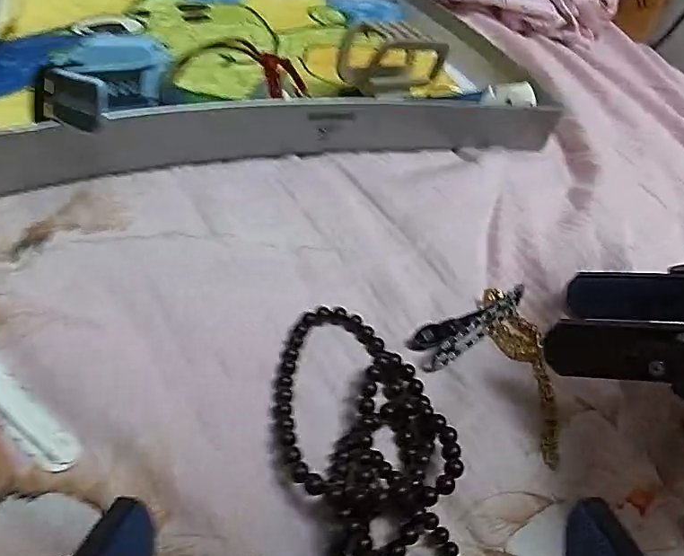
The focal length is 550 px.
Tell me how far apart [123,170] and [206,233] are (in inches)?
2.13

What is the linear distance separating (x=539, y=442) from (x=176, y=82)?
0.258m

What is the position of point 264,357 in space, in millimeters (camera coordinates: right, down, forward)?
(-24, 24, 168)

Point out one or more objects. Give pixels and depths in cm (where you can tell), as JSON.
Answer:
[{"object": "dark bead necklace", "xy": [370, 494]}, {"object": "white hair clip", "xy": [15, 400], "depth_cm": 13.4}, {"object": "bed sheet", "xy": [262, 251], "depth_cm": 20.3}]

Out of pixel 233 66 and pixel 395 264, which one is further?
pixel 233 66

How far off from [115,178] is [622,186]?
0.290 metres

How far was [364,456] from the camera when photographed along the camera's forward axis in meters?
0.149

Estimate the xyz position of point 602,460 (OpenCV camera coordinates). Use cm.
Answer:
(9.2, 6.2, 17.0)

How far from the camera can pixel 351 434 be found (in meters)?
0.156

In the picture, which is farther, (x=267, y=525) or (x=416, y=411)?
(x=416, y=411)

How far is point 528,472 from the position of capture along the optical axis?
0.162m

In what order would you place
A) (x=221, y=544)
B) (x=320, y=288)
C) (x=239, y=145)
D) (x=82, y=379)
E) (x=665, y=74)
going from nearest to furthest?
(x=221, y=544) → (x=82, y=379) → (x=320, y=288) → (x=239, y=145) → (x=665, y=74)

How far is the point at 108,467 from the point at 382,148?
0.202 metres

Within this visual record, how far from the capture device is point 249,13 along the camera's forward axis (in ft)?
1.251

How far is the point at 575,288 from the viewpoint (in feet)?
0.663

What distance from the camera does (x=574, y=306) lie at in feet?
0.671

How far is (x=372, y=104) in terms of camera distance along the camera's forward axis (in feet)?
0.820

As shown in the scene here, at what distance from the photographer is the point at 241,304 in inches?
7.16
